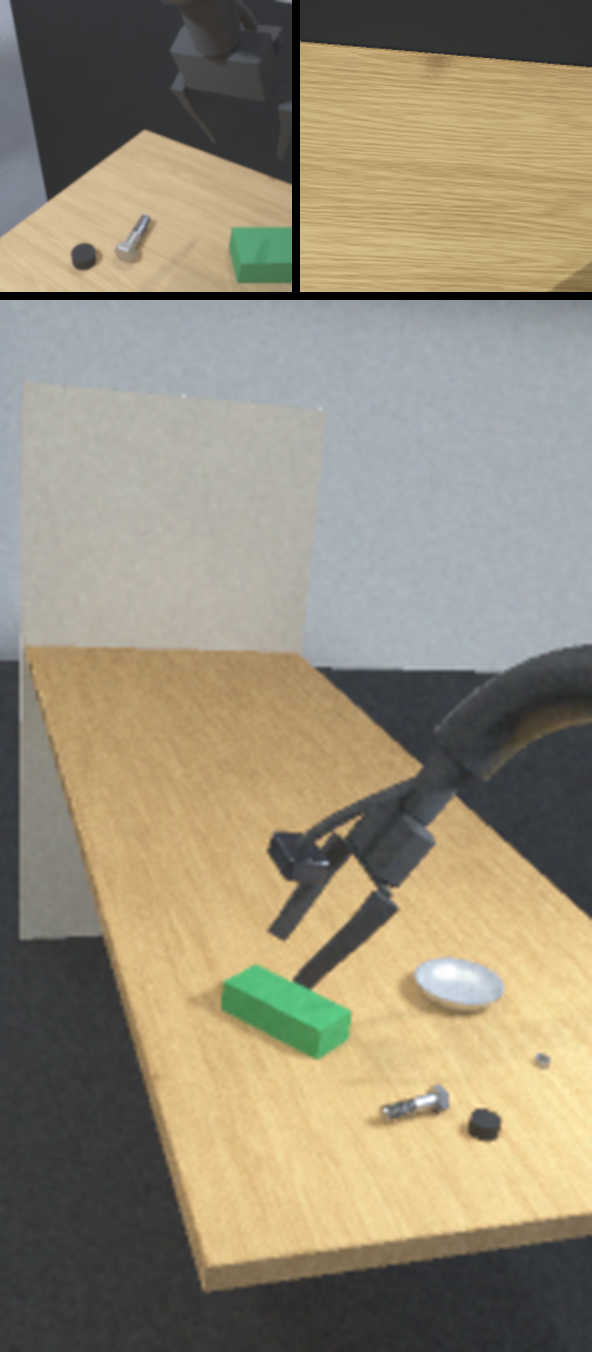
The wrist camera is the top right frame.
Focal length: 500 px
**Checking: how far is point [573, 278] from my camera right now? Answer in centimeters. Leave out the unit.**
24.1

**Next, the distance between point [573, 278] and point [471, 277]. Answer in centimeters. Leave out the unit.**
5.0

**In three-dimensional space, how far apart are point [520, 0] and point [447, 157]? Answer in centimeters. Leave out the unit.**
99.5

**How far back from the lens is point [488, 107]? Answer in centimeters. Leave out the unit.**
25.7

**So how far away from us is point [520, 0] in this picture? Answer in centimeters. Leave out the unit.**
117.1

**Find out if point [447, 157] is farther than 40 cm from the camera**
No

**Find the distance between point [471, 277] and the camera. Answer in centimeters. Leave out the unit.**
23.4

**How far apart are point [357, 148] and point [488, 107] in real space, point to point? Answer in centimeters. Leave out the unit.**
6.9

